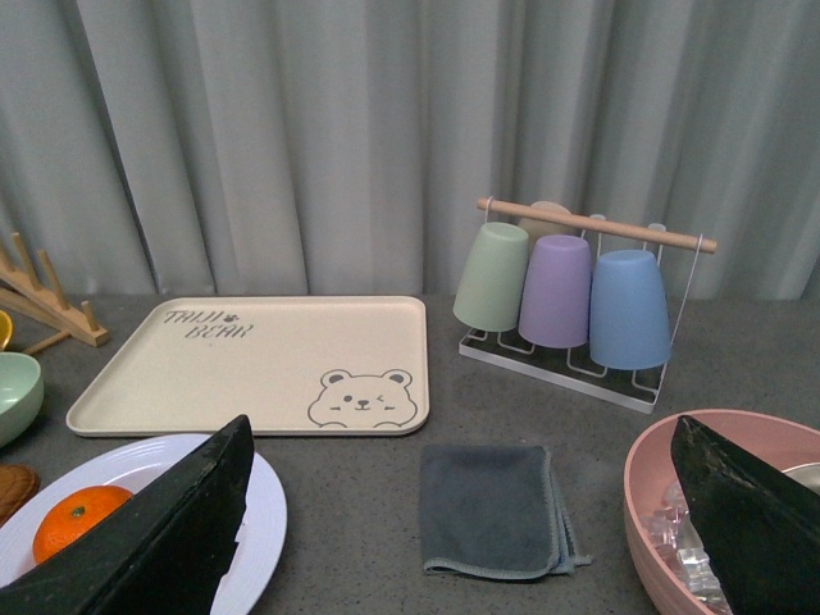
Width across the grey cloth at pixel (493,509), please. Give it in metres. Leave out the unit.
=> 0.122
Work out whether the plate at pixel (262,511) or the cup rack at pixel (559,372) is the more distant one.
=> cup rack
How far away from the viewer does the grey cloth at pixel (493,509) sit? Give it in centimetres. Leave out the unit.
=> 43.0
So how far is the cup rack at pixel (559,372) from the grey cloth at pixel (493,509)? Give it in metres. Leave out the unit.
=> 0.218
